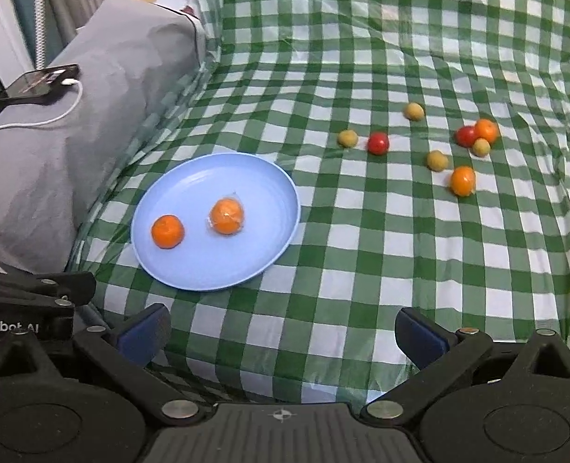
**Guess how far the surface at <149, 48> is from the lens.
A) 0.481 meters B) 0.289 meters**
A

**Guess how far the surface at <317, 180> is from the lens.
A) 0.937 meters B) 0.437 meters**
B

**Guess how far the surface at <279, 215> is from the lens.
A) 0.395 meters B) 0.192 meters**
A

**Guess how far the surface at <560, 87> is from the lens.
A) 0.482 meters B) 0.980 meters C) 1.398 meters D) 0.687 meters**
A

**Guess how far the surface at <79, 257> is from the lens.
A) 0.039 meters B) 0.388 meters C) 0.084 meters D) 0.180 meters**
B

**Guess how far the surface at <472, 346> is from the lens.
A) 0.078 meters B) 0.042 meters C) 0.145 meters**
A

